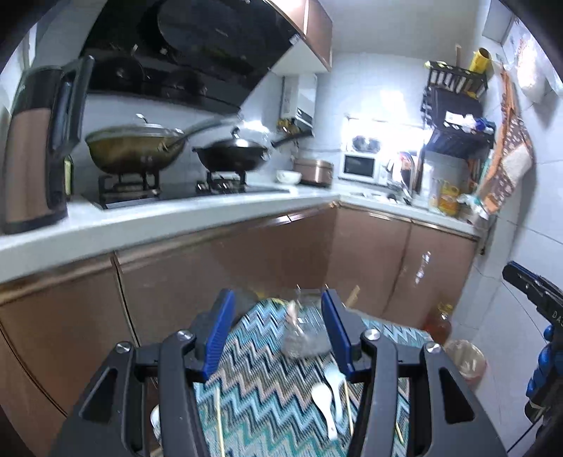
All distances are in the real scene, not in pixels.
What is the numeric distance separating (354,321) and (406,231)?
117.8 cm

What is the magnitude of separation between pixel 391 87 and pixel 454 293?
64.45 inches

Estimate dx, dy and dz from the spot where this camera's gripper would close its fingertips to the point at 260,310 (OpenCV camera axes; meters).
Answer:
(-0.057, 0.194, 0.516)

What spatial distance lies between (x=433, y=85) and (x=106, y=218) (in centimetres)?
160.3

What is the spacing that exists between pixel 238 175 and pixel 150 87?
54.5 cm

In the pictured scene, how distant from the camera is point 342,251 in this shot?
4.188ft

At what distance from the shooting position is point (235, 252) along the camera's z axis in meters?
0.525

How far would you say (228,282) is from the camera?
1.742 ft

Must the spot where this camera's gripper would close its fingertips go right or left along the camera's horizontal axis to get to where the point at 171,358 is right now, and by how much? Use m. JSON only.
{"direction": "left", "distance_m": 0.038}

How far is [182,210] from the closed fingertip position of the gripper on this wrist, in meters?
0.298

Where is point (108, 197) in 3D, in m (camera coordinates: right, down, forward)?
(-0.418, -0.098, 0.405)

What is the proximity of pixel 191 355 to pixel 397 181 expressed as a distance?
1.721m

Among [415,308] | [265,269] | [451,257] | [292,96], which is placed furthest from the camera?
[292,96]

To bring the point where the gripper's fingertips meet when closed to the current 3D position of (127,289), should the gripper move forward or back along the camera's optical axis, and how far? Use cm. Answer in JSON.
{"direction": "forward", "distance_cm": 15.9}

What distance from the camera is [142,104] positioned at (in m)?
0.636

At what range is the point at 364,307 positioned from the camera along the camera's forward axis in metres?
1.269

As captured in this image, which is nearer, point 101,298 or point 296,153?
point 101,298

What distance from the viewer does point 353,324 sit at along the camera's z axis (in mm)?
83

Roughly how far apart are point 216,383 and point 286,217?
0.534m

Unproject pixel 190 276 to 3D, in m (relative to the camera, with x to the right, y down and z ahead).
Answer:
(-0.181, 0.081, 0.412)

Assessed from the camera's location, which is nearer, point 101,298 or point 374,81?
point 101,298

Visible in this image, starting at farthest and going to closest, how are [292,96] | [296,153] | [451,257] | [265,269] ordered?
[296,153], [292,96], [451,257], [265,269]

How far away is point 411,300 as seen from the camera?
3.562ft

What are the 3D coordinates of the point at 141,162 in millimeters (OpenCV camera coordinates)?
(-347, -189, 444)

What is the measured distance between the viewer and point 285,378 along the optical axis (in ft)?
1.330

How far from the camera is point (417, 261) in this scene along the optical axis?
103.7 centimetres

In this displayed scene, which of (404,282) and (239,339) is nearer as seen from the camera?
(239,339)
